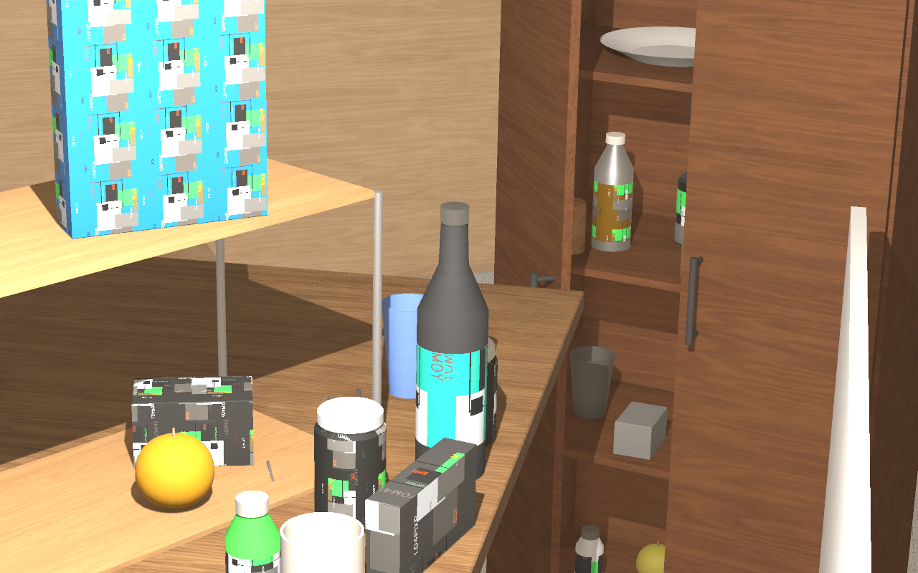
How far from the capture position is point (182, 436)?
203.1 cm

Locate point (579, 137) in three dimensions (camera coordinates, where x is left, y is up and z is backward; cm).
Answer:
(-19.9, 24.7, -326.3)

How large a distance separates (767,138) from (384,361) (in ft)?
2.313

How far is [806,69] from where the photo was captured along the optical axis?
9.036 feet

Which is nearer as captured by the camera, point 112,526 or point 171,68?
point 171,68

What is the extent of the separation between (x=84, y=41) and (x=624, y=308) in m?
1.680

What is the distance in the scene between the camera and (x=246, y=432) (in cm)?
213.2

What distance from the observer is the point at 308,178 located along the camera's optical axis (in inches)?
82.58

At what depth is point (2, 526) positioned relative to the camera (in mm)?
1995

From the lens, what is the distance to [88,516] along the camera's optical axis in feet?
6.623

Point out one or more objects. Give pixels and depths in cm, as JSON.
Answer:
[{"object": "box", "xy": [197, 414], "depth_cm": 211.9}]

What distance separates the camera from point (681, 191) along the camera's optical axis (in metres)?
3.105

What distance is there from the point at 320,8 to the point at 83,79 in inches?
109.90

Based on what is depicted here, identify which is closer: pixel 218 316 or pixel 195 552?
pixel 195 552

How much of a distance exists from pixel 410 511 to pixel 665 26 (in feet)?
4.735

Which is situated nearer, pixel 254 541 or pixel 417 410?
pixel 254 541

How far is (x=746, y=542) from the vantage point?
9.883ft

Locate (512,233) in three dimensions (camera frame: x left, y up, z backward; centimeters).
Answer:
(-8.1, 8.1, -298.2)
